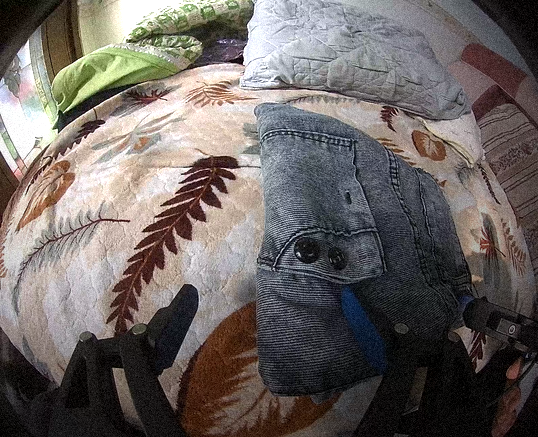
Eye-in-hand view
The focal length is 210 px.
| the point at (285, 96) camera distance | 358 mm |
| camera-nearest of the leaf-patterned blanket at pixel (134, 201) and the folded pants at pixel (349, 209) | The folded pants |
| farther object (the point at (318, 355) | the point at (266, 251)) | The point at (266, 251) |
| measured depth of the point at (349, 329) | 88 mm |
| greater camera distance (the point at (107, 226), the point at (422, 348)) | The point at (107, 226) |
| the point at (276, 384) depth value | 81 mm |
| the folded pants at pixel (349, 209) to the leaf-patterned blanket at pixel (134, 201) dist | 203 mm |
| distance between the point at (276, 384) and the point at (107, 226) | 201 mm |
